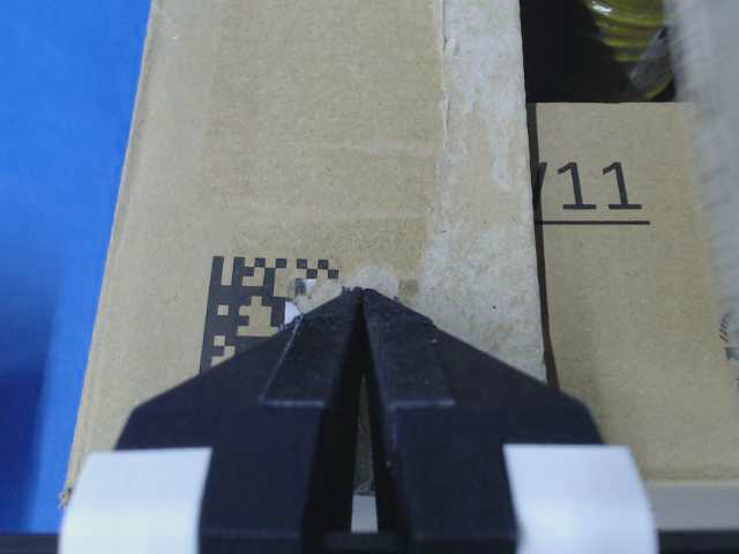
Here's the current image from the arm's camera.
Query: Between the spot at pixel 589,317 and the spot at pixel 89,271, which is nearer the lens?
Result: the spot at pixel 589,317
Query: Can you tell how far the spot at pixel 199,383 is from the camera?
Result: 10.5 cm
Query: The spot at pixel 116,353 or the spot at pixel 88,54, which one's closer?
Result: the spot at pixel 116,353
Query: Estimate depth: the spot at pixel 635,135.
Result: 21.2 cm
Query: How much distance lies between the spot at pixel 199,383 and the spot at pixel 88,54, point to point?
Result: 25.5 cm
